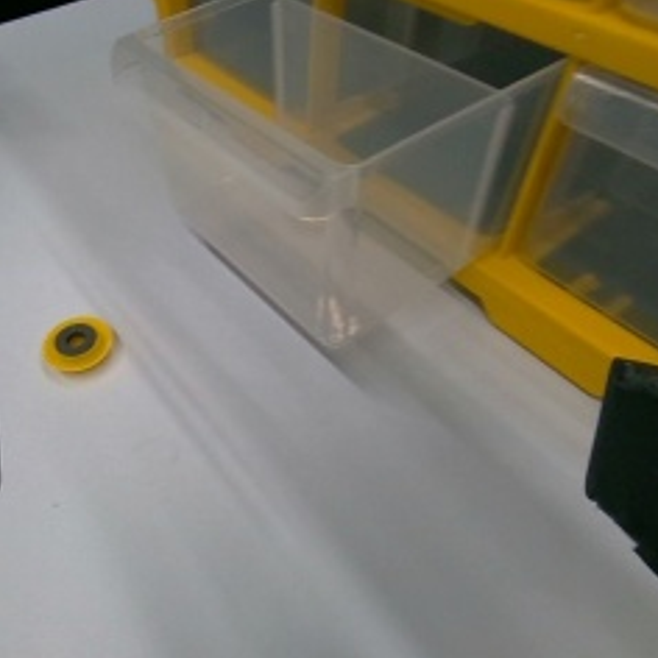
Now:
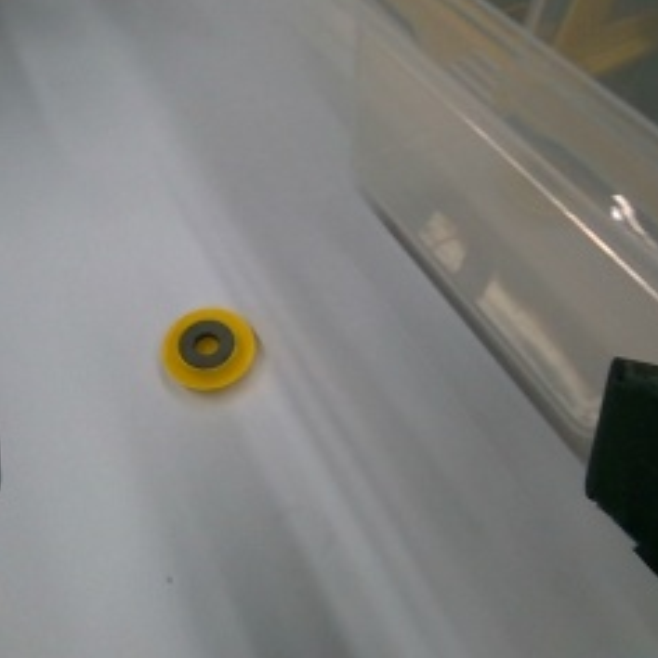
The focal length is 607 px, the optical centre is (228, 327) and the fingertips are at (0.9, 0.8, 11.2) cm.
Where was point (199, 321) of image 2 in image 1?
[70, 325]
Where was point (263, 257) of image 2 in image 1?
[117, 279]
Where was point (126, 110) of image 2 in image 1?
[4, 188]
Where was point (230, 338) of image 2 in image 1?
[93, 334]
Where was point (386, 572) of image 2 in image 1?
[218, 472]
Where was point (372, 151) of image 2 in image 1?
[191, 198]
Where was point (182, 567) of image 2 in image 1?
[65, 494]
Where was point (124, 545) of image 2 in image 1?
[18, 486]
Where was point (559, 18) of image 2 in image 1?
[302, 98]
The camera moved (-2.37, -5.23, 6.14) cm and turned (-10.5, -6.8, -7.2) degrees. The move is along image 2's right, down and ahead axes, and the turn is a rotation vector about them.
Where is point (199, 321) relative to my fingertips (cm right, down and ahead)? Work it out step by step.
In image 1: (70, 325)
Lens distortion: small
With the camera's turn undone = (70, 325) rotated by (10.5, 6.8, 7.2) degrees = (151, 199)
Disparity in y = 199 - 321 = -122 px
Pixels from centre = 199 - 327 = -128 px
Depth = (focal length * move down - pixels from centre * move ahead) / disparity = (607 * (-5.23) - (-128) * 6.14) / (-122) = (-3174.61 - (-785.92)) / (-122) = -2388.69 / (-122) = 19.6 cm
Right of the camera = (x - centre x) * depth / focal length = (199 - 228) * 19.6 / 607 = -0.9 cm
Down from the camera = (y - centre y) * depth / focal length = (321 - 327) * 19.6 / 607 = -0.2 cm
Offset = (right, down, depth) - fingertips = (-0.9, -0.2, 19.6) - (0.9, 0.8, 11.2) = (-1.8, -1.0, 8.4) cm
Between the fingers? no
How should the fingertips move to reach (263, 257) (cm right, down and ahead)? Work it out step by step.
In image 1: (117, 279)
Lens distortion: small
With the camera's turn undone = (117, 279) rotated by (10.5, 6.8, 7.2) degrees = (202, 156)
Disparity in y = 156 - 257 = -101 px
Pixels from centre = 156 - 327 = -171 px
Depth = (focal length * move down - pixels from centre * move ahead) / disparity = (607 * (-5.23) - (-171) * 6.14) / (-101) = (-3174.61 - (-1049.94)) / (-101) = -2124.67 / (-101) = 21.0 cm
Right of the camera = (x - centre x) * depth / focal length = (263 - 228) * 21.0 / 607 = 1.2 cm
Down from the camera = (y - centre y) * depth / focal length = (257 - 327) * 21.0 / 607 = -2.4 cm
Offset = (right, down, depth) - fingertips = (1.2, -2.4, 21.0) - (0.9, 0.8, 11.2) = (0.3, -3.2, 9.8) cm
Between the fingers? no
